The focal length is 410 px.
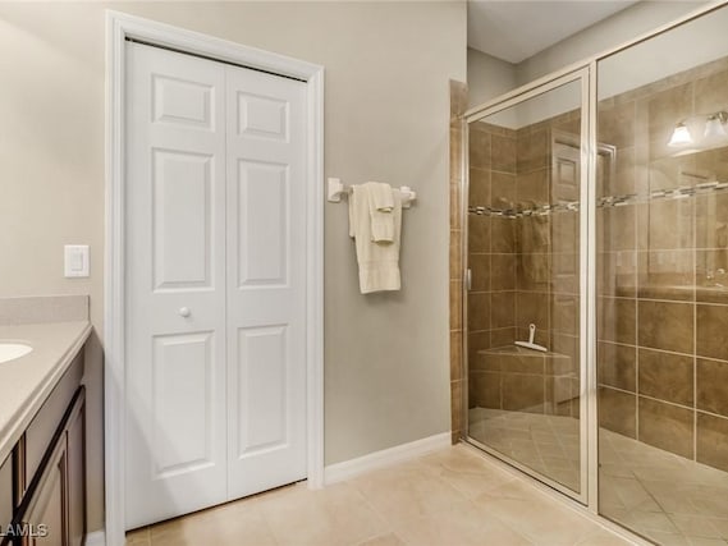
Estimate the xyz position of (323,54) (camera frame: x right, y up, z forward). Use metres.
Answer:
(-0.20, 1.08, 2.03)

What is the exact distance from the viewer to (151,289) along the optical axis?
1696 mm

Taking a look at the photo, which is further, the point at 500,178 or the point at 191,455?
the point at 500,178

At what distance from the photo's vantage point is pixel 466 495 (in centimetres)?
194

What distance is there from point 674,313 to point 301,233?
1.90 metres

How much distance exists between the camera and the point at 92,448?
1584 millimetres

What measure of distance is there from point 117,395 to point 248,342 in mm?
545

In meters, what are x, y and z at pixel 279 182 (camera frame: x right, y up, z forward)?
(-0.40, 0.43, 1.95)

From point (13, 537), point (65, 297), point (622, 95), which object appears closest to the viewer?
point (13, 537)

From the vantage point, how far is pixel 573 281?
6.47ft

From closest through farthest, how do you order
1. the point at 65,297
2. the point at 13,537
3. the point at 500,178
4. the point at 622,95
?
the point at 13,537, the point at 65,297, the point at 622,95, the point at 500,178

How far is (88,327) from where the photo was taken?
4.91ft

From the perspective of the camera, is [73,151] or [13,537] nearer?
[13,537]

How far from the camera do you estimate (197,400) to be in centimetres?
179

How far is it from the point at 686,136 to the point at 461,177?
1092mm

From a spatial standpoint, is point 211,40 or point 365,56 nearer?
point 211,40

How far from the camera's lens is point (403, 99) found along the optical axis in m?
2.28

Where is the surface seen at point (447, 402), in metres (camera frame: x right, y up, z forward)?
(0.50, -0.78, 2.47)

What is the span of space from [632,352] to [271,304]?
177cm

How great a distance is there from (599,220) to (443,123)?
106 centimetres

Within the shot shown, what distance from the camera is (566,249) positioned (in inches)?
81.1

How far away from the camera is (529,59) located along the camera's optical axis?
3179 mm

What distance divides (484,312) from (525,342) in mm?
287
